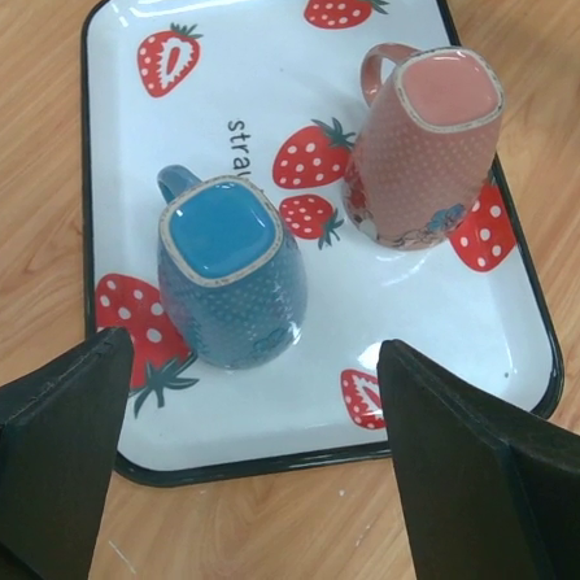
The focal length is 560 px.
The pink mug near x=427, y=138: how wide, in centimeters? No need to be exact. 7 centimeters
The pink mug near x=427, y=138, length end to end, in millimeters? 115 millimeters
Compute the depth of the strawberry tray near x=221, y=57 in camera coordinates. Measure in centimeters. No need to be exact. 41 centimeters
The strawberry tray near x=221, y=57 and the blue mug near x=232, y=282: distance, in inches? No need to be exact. 9 inches
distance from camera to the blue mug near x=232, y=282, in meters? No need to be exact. 0.24 meters
